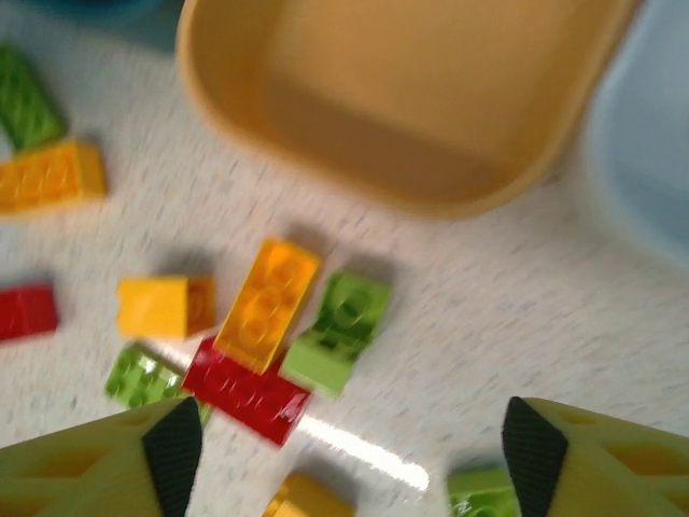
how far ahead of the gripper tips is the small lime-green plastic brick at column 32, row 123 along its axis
~19.3cm
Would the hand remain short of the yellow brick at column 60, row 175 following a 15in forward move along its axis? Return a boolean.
false
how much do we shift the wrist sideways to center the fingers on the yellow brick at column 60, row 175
16.5cm left
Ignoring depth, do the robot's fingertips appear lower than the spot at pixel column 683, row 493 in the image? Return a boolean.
false
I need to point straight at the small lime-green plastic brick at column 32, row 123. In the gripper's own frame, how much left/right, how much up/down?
19.1cm left, 3.7cm up
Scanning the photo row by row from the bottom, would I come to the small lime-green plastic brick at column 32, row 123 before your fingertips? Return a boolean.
false
